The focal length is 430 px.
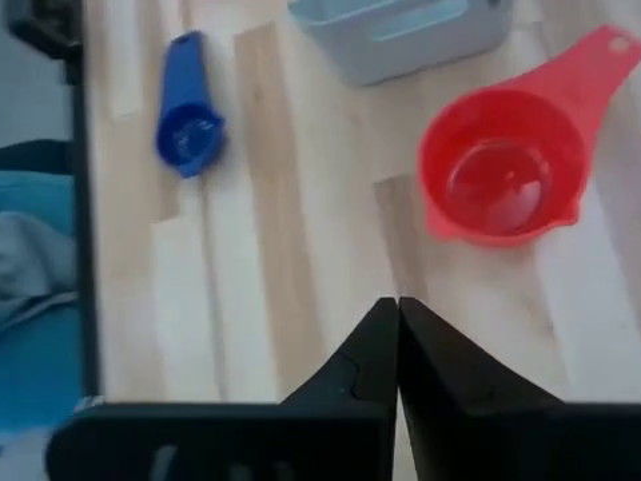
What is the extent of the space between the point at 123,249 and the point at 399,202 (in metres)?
0.22

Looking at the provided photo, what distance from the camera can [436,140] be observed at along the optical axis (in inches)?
9.47

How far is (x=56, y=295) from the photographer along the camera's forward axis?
653 millimetres

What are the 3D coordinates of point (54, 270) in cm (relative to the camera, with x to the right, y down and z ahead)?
(-39.1, 4.4, 67.6)

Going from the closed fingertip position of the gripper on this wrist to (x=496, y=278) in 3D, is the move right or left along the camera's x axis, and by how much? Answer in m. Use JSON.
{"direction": "right", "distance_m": 0.087}

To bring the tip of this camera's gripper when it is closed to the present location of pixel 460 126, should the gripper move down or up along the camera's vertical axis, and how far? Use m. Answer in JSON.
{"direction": "up", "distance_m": 0.085}

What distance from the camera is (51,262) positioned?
67.9cm

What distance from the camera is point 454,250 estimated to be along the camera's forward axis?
0.27 m

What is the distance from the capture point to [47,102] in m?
1.50

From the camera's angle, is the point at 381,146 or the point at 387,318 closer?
the point at 387,318

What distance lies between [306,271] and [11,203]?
61.4cm

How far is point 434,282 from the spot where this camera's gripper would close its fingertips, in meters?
0.17

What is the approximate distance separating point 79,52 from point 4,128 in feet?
4.71

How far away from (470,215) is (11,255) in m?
0.66

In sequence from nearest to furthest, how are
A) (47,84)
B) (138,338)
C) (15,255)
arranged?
1. (138,338)
2. (15,255)
3. (47,84)

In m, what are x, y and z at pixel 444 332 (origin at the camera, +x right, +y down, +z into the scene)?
(0.024, 0.018, 0.083)

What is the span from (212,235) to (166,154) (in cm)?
7.0

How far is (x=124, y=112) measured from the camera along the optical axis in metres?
0.38

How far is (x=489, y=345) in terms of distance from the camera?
25.1 centimetres

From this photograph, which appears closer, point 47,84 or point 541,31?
point 541,31

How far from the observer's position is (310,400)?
60 mm

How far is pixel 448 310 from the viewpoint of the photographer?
26.3cm

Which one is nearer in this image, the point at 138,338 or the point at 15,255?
the point at 138,338

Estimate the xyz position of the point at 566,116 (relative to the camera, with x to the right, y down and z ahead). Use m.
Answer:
(0.125, -0.063, 0.211)

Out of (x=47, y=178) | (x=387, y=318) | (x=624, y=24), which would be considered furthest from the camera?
(x=47, y=178)

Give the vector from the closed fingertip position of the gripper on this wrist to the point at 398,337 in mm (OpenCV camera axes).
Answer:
(-5, -1, -26)
